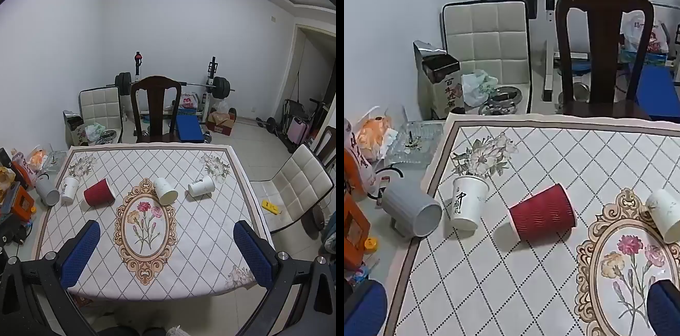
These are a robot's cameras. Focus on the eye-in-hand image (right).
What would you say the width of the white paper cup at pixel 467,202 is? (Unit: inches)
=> Probably around 2 in.
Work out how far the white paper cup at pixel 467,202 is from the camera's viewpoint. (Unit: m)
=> Around 0.58 m.
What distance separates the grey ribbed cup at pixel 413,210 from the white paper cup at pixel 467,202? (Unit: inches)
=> About 4 in apart.
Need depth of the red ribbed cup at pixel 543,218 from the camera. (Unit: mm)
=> Close to 538 mm.
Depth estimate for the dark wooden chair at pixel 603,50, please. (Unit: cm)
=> Approximately 122 cm.
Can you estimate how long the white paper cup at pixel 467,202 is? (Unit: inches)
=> It comes to about 4 in.
